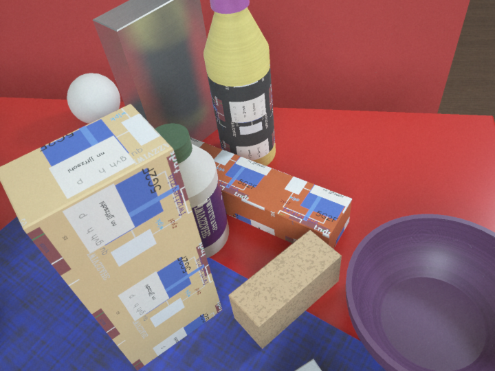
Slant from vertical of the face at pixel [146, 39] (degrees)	0
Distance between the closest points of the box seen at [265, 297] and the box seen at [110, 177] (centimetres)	1.2
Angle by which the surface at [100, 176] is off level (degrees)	0
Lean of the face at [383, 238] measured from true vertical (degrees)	10
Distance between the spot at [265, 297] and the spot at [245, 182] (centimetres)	11.4
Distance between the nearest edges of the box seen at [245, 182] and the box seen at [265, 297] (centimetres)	0.5
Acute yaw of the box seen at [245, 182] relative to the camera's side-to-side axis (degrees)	32
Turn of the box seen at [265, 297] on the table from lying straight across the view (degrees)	40
